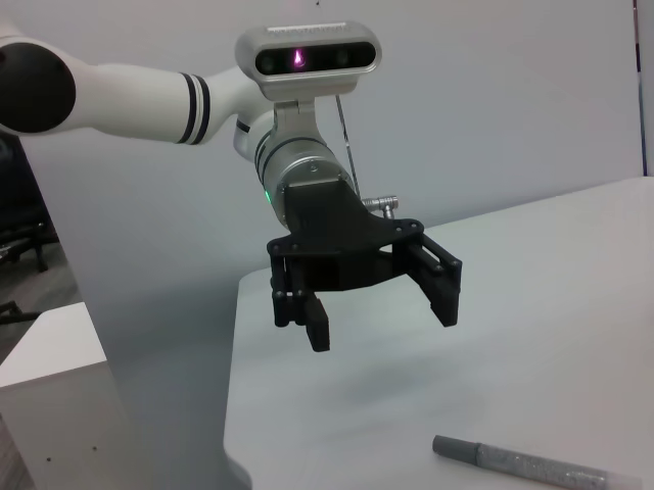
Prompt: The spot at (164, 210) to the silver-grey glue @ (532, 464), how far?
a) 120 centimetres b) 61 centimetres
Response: b) 61 centimetres

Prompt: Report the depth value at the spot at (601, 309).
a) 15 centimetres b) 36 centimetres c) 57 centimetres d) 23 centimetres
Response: c) 57 centimetres

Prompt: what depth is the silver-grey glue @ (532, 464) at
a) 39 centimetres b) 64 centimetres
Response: a) 39 centimetres

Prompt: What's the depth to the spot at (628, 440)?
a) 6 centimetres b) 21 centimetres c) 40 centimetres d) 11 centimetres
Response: c) 40 centimetres

